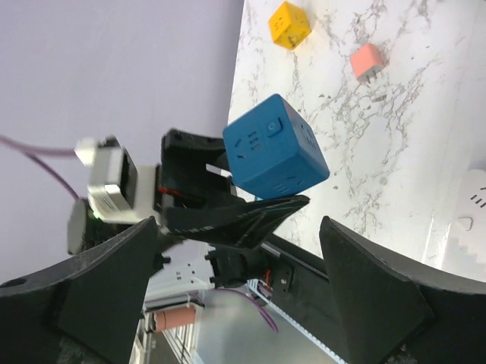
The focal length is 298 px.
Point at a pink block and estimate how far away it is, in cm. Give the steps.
Position in the image: (367, 61)
Edges: (356, 50), (375, 73)
Apparent span = sqrt((375 - 356)^2 + (73 - 50)^2) = 30 px
True span: about 5.0 cm
Distance = focal length * true span / apparent span = 298 * 5.0 / 30 = 49.7 cm
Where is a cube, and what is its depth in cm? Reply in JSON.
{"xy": [275, 157], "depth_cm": 21.3}
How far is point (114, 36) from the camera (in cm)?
71.6
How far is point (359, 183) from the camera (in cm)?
50.7
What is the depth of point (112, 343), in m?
0.10
